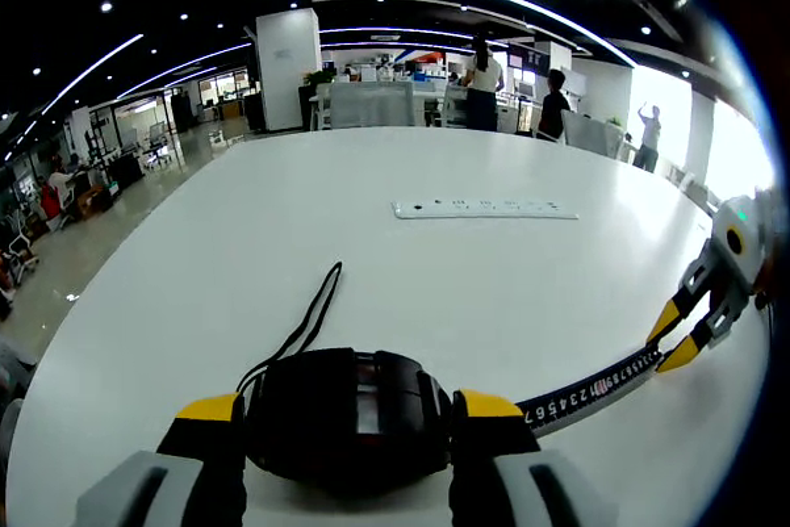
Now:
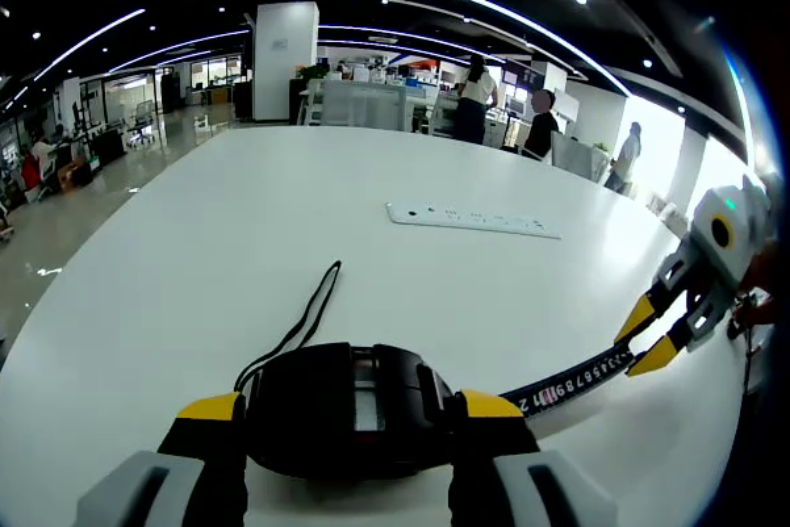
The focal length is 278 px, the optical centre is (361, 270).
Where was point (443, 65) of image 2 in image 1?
[449, 56]
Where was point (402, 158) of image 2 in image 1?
[410, 153]
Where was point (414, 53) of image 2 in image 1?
[419, 47]
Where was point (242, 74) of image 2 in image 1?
[251, 86]
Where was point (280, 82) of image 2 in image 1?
[289, 90]
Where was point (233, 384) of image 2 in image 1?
[236, 387]
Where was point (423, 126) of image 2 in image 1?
[436, 120]
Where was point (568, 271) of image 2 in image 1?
[586, 253]
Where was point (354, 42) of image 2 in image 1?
[358, 43]
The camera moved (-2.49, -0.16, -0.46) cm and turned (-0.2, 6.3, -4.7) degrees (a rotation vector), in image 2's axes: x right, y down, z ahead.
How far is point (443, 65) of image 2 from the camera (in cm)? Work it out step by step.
In image 1: (449, 56)
Lens distortion: too large to triangulate
Depth ≈ 470.4 cm
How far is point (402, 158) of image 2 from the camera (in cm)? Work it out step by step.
In image 1: (410, 153)
Lens distortion: too large to triangulate
Depth ≈ 55.8 cm
